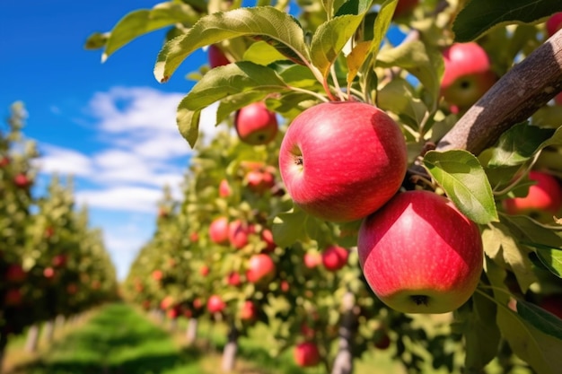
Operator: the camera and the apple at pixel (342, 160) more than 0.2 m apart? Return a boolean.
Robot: True
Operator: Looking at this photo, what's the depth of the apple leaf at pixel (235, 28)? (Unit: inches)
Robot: 14.5 in
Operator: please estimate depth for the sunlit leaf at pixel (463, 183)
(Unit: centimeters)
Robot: 34.3 cm
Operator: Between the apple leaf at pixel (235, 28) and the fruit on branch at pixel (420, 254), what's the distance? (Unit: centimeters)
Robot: 18.2 cm
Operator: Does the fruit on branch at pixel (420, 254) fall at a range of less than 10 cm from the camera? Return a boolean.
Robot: False
